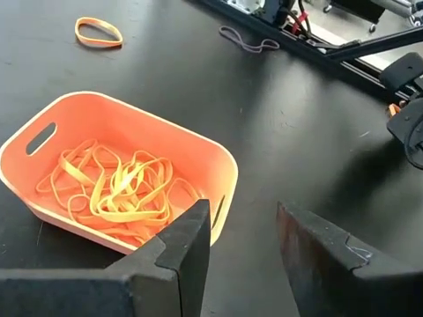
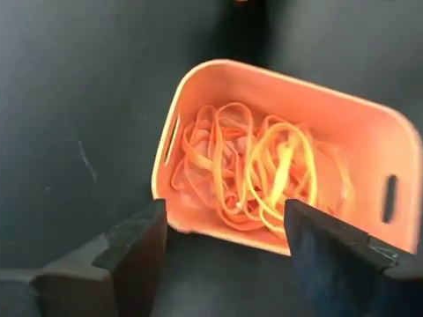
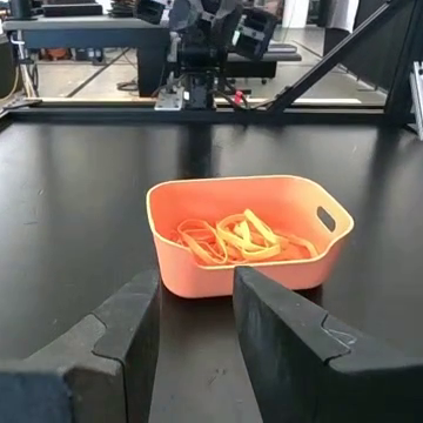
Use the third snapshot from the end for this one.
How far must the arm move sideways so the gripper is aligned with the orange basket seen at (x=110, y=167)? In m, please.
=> left by 0.102
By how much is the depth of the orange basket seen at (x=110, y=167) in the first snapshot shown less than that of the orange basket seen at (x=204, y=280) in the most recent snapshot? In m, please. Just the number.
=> 0.038
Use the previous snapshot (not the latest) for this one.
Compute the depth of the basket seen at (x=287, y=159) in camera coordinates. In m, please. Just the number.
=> 0.190
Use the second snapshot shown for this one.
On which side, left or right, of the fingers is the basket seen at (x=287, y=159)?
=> right
